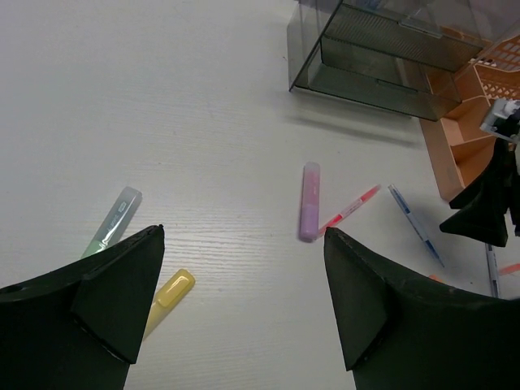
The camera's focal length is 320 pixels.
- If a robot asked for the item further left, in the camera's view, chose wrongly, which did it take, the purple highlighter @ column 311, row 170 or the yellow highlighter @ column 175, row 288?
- the purple highlighter
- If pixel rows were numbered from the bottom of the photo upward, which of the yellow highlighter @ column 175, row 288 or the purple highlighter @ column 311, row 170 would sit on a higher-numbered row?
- the purple highlighter
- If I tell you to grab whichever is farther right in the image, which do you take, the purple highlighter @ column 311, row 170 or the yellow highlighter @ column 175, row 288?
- the purple highlighter
